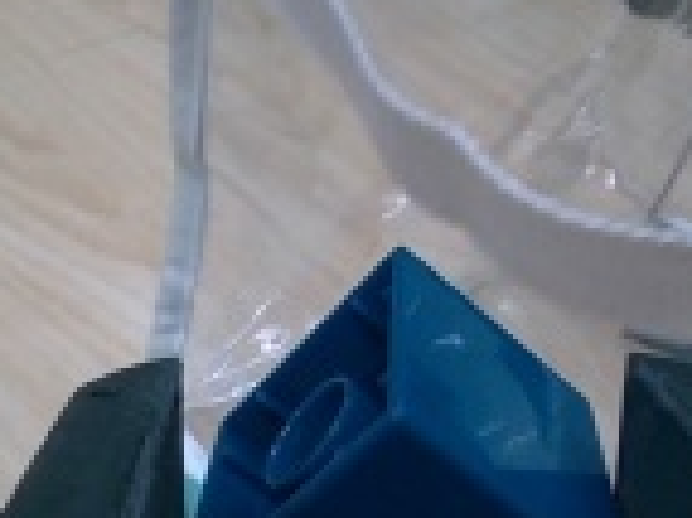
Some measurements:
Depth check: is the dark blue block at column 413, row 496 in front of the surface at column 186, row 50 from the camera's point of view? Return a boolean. true
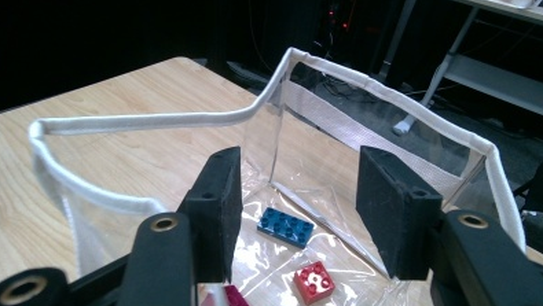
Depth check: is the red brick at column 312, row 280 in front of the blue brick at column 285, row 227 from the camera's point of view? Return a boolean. true
